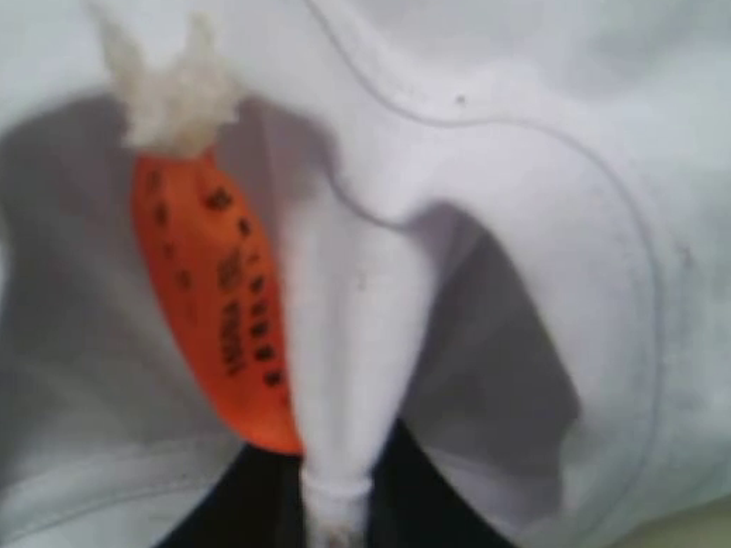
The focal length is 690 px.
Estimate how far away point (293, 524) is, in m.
0.076
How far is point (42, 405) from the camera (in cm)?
11.2
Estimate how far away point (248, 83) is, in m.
0.097
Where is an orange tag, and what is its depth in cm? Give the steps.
Pixel: (203, 237)
Endpoints: (168, 320), (277, 286)
Apparent span = √((277 - 168)² + (320 - 286)²) = 114 px
Physical span ≈ 1.6 cm
Distance from the camera = focal length × physical span / apparent span = 690 × 1.6 / 114 = 9.7 cm
